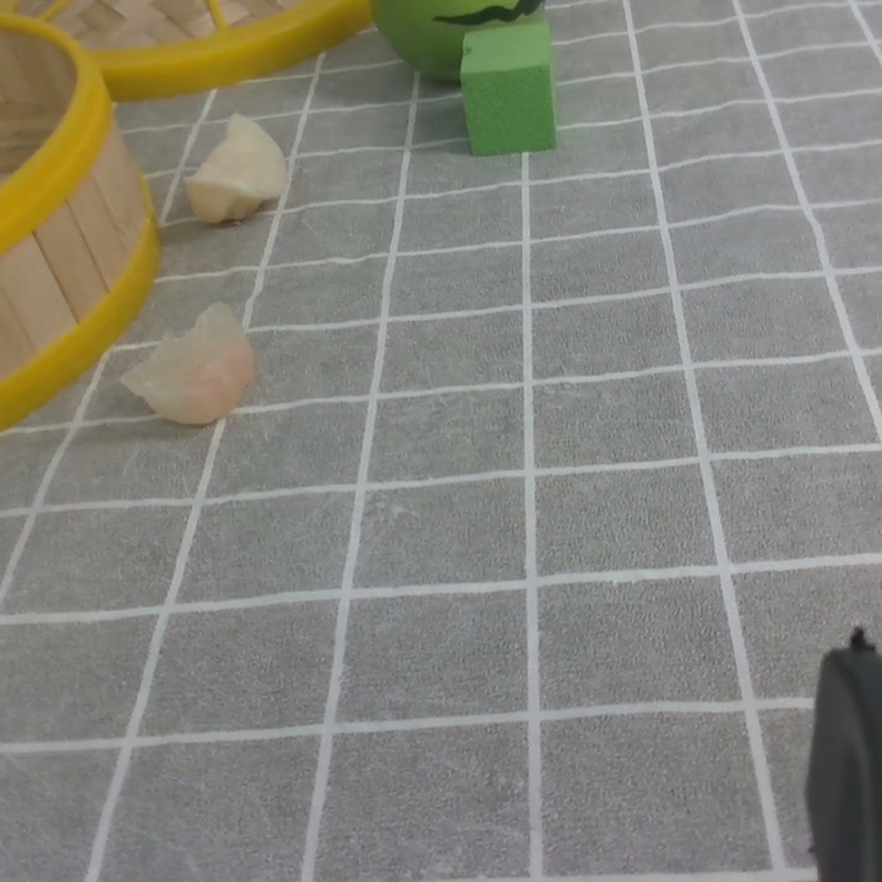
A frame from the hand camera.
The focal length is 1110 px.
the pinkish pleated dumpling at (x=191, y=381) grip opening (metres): 0.037
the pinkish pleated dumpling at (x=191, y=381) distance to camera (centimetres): 34.2
